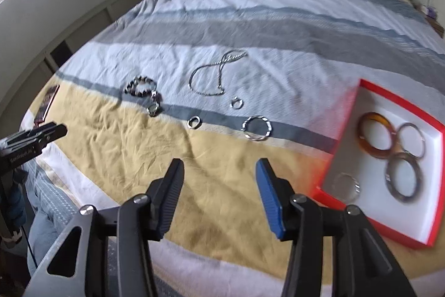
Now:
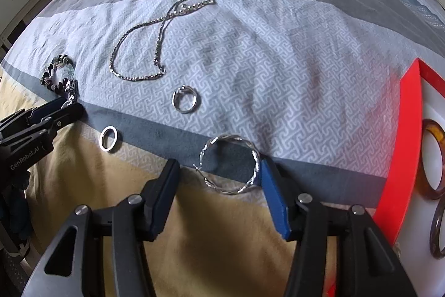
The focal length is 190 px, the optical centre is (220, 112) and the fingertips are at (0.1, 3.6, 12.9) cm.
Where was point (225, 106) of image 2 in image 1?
[255, 104]
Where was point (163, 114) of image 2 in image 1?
[226, 110]
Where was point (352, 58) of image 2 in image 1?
[321, 84]
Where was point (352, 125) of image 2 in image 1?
[315, 114]
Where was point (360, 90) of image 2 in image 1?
[323, 99]
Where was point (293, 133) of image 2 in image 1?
[286, 114]
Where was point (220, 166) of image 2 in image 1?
[252, 128]
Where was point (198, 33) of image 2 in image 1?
[241, 73]
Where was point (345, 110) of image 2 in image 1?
[312, 108]
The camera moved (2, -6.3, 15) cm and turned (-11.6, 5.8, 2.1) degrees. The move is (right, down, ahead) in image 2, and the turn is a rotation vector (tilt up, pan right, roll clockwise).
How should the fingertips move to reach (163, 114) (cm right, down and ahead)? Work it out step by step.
Match in image 1: (226, 110)
Lens distortion: small
With the camera's turn undone = (226, 110) rotated by (11.6, -5.8, -2.1) degrees = (206, 71)
Shift in x = 206 - 163 = 43 px
Pixels from centre = 206 - 220 = -14 px
Depth = (focal length * move right - pixels from centre * move ahead) / shift = (190 * 2 - (-14) * 15) / 43 = (380 - (-210)) / 43 = 590 / 43 = 13.7 cm
Right of the camera = (x - centre x) * depth / focal length = (163 - 220) * 13.7 / 190 = -4.1 cm
Down from the camera = (y - centre y) * depth / focal length = (114 - 112) * 13.7 / 190 = 0.1 cm
Offset = (right, down, depth) - fingertips = (-4.1, 0.1, 13.7) - (0.1, 3.6, 12.9) = (-4.2, -3.5, 0.8) cm
Is that point where the fingertips would close? no
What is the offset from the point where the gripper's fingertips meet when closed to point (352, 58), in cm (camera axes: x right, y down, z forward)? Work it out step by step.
Match in image 1: (321, 84)
Lens distortion: too large to triangulate
Depth by eye ≈ 13.7 cm
Right of the camera ≈ 12.0 cm
Down from the camera ≈ -5.0 cm
Offset = (right, down, depth) - fingertips = (12.0, -5.0, 13.7) - (0.1, 3.6, 12.9) = (11.9, -8.6, 0.8) cm
Is that point where the fingertips would close? no
